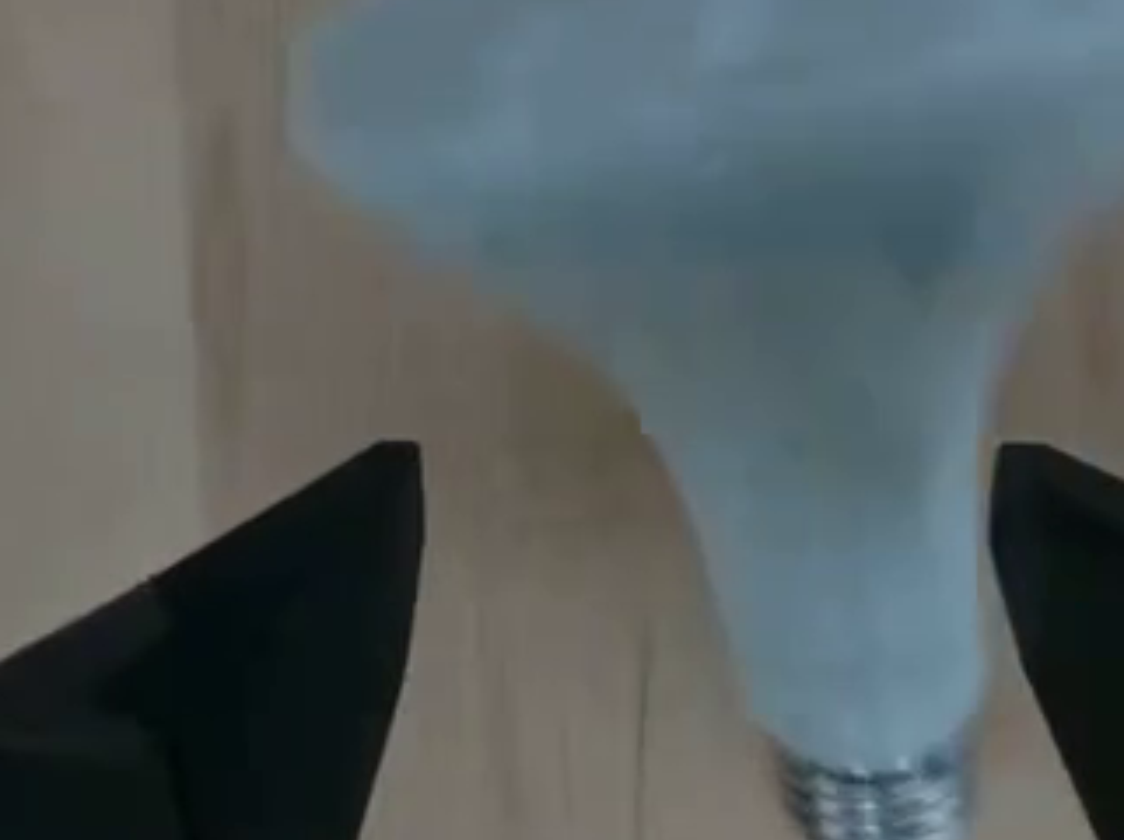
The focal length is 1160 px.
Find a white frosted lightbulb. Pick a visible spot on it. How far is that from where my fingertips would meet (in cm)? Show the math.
Where the fingertips would meet: at (712, 487), depth ≈ 10.9 cm
White frosted lightbulb: at (814, 106), depth ≈ 15.3 cm
Forward = object depth − fingertip depth = 15.3 − 10.9 = 4.4 cm
Right of the fingertips ≈ 1.8 cm
Down from the fingertips ≈ -4.3 cm
Total distance = √(forward² + right² + down²) = √(4.4² + 1.8² + (-4.3)²) = 6.4 cm
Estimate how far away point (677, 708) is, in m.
0.16
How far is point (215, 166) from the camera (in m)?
0.17
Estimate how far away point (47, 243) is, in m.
0.17
